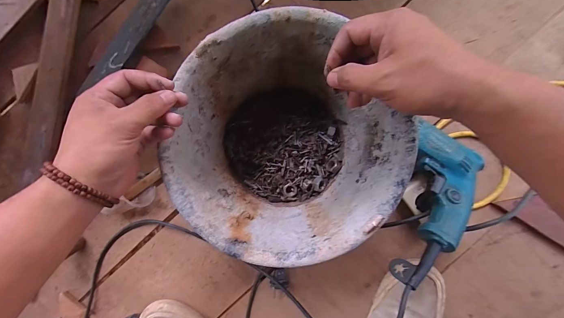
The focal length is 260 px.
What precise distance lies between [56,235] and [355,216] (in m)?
0.282

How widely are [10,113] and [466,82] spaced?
746mm

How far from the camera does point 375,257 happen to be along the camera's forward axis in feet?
1.544

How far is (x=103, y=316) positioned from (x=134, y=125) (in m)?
0.481

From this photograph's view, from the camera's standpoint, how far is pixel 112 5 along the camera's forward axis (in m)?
0.495

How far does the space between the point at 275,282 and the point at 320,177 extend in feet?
0.645

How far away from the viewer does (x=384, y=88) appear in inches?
7.94

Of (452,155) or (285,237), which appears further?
(452,155)

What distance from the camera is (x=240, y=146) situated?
0.429m

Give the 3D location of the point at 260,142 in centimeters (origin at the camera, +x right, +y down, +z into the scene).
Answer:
(-3.6, -2.8, 43.2)

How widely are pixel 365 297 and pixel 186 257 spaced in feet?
1.108

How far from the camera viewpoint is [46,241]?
0.203 meters

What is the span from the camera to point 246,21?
11.03 inches

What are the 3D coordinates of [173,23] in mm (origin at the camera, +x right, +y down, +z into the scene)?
(-206, -256, 485)

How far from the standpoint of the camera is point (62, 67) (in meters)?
0.487

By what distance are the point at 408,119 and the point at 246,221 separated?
0.232m

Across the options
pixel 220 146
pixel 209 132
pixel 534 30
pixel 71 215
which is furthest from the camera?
pixel 534 30

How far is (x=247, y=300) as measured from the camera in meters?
0.481

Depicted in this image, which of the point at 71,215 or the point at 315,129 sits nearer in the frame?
the point at 71,215

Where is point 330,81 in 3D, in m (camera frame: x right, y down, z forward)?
(0.045, -0.073, 0.243)

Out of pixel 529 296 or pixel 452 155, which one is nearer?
pixel 452 155

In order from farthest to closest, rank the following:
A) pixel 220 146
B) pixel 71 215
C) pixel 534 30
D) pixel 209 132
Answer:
pixel 534 30, pixel 220 146, pixel 209 132, pixel 71 215

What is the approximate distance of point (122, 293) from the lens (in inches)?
19.51
